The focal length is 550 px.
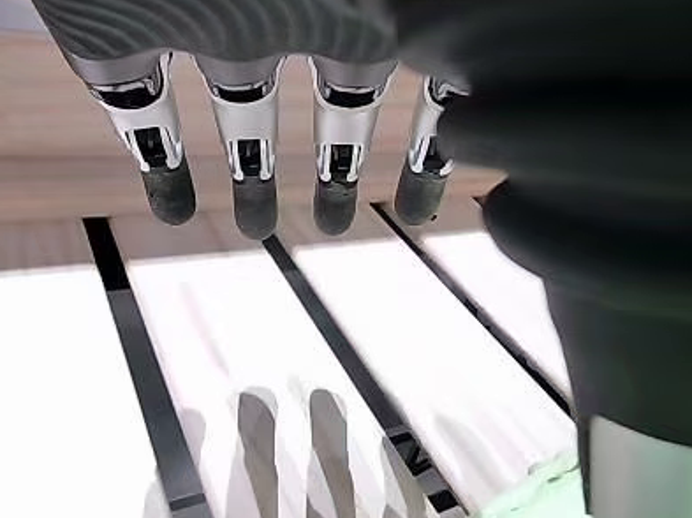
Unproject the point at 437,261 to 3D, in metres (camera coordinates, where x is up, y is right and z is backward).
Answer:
(-0.003, 0.052, -0.322)

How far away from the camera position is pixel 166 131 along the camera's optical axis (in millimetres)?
133

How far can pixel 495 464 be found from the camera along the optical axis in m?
0.210

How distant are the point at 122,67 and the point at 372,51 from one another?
0.141ft

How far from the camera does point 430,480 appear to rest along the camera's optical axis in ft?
0.641

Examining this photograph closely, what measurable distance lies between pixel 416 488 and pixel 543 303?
0.160 metres

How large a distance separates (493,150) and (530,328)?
243 mm

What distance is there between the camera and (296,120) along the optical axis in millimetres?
307

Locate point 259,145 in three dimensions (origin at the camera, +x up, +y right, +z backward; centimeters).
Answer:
(2.8, -2.2, -14.5)

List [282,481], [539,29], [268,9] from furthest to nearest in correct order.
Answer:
[282,481] → [268,9] → [539,29]

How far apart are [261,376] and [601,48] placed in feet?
0.590

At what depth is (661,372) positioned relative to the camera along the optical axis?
7.1 cm

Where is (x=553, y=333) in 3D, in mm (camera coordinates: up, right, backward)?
(-40, 107, -294)

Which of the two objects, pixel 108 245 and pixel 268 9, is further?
pixel 108 245

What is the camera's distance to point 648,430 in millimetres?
76

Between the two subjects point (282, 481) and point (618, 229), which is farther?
point (282, 481)

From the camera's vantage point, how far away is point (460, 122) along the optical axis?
0.229 feet

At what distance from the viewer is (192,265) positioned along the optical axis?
10.29 inches

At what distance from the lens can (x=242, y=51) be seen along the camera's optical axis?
8.8cm

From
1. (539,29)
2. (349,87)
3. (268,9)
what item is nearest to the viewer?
(539,29)

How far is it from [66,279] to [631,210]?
227 mm

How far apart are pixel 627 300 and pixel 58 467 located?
0.546ft

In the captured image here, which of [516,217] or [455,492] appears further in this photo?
[455,492]
